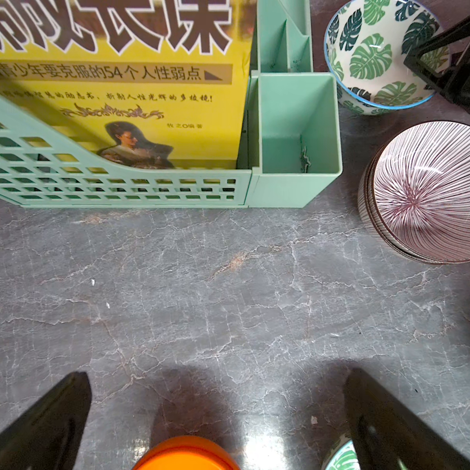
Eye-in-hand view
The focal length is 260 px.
[INFO] axial distance tip to the yellow book: 91 millimetres.
[INFO] sideways and up-down TCP shift to the yellow book: Left: 43 millimetres, up: 95 millimetres.
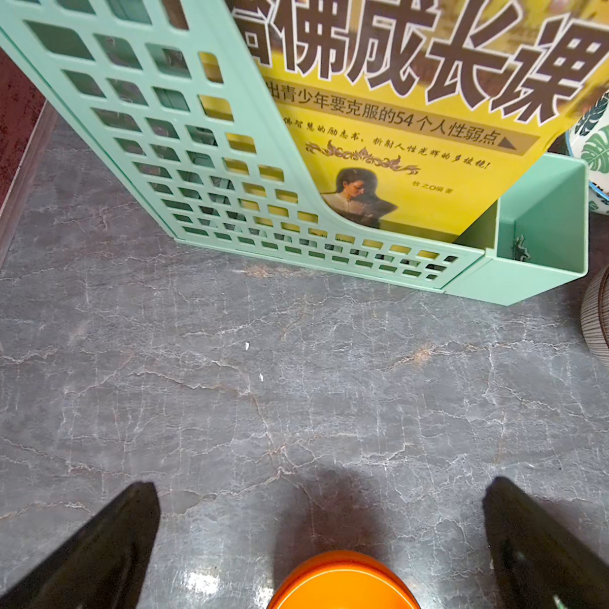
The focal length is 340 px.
[INFO] axial distance tip to the yellow book: 103 millimetres.
[INFO] sideways and up-down TCP shift to the green rack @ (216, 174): Left: 61 millimetres, up: 60 millimetres.
